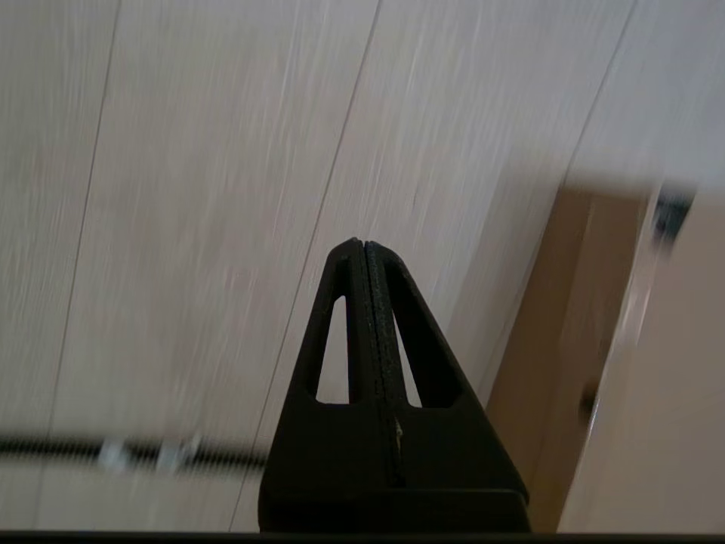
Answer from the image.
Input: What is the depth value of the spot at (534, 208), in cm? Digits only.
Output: 40.5
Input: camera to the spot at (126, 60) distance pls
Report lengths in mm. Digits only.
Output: 309
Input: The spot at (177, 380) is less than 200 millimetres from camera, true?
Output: No
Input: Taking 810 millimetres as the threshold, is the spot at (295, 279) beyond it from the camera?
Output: No
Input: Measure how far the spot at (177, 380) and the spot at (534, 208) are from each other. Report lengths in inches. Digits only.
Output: 12.4
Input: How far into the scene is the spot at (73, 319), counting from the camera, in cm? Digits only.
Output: 35.4
